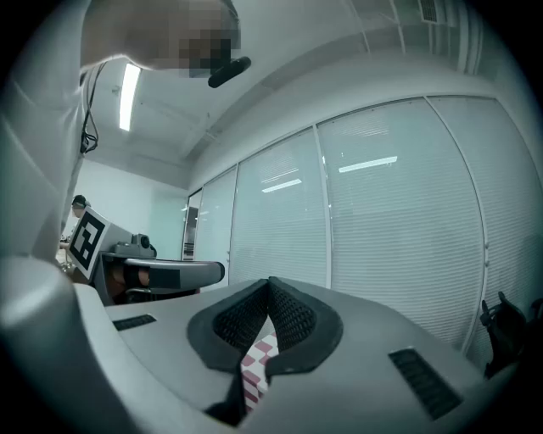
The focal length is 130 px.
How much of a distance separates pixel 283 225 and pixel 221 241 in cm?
93.3

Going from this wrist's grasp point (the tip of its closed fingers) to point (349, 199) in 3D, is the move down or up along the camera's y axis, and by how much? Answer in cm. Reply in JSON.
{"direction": "up", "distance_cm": 15.1}

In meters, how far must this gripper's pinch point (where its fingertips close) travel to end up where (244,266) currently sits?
1.243

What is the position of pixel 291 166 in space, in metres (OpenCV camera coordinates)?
(0.203, -0.441, 1.138)

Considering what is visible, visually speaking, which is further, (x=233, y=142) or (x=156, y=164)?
(x=156, y=164)

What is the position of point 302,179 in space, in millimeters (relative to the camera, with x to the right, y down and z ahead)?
(277, -293, 1040)

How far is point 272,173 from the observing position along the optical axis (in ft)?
4.133

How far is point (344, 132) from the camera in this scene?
2.838 ft

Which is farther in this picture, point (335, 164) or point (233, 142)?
point (233, 142)

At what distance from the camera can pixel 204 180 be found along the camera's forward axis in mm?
2313

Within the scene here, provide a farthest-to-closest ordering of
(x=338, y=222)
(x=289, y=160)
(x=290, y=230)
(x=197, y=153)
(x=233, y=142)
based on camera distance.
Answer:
1. (x=197, y=153)
2. (x=233, y=142)
3. (x=289, y=160)
4. (x=290, y=230)
5. (x=338, y=222)

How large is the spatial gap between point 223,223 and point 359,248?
148.2 centimetres

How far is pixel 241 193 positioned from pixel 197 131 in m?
1.971

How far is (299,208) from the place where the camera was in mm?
1004

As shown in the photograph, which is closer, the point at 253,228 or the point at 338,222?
the point at 338,222

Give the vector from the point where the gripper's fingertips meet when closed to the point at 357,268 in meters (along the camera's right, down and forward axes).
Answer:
(0.551, 0.283, 0.560)

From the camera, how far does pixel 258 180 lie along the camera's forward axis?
1.366 m

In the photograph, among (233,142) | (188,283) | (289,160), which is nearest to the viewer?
(188,283)

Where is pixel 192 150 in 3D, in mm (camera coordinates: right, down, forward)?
(-1994, -1645, 2822)

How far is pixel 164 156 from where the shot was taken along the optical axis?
8.177 feet

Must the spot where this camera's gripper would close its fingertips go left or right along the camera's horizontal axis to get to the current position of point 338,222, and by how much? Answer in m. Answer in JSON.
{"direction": "right", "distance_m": 0.470}

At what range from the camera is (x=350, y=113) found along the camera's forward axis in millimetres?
842

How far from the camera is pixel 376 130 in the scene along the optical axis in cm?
70.1

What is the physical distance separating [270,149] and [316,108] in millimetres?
668

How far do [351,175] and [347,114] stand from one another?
2.077ft

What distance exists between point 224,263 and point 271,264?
27.74 inches

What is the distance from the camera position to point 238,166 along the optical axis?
5.473 feet
